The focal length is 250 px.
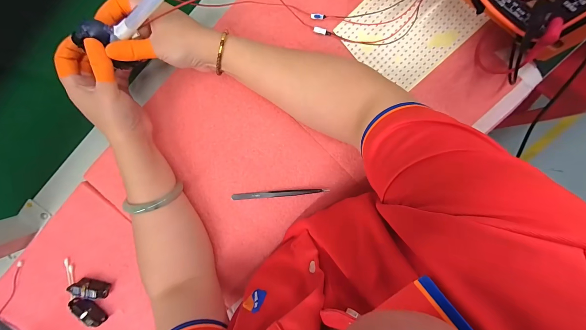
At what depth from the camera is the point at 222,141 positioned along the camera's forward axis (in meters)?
0.343

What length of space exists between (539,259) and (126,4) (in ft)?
1.245

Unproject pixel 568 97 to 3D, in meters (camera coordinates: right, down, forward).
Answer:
(0.648, -0.158, 0.583)

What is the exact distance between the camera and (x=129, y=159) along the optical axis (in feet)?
0.943

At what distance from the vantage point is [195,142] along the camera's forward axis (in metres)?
0.345

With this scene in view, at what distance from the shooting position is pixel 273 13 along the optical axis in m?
0.317

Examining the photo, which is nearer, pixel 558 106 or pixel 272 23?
pixel 272 23

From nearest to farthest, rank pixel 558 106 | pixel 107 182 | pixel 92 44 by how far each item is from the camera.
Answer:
pixel 92 44, pixel 107 182, pixel 558 106

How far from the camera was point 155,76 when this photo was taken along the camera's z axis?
0.338 m

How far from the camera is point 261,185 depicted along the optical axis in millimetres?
353

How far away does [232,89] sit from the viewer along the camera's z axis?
1.081 feet

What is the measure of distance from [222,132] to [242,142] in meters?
0.030

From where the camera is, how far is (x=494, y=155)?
0.168m

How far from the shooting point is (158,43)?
0.257 meters

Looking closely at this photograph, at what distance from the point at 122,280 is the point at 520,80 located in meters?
0.623

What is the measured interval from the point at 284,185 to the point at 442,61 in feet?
0.864

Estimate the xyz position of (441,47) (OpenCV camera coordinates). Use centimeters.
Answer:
(19.1, -15.1, 31.8)

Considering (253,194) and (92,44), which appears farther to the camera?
(253,194)

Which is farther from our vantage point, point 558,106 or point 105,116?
point 558,106

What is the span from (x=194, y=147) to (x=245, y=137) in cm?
7.4

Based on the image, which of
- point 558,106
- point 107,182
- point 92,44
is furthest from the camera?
point 558,106

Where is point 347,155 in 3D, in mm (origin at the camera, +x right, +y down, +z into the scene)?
(75, -14, 342)

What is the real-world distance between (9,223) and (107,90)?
279 mm
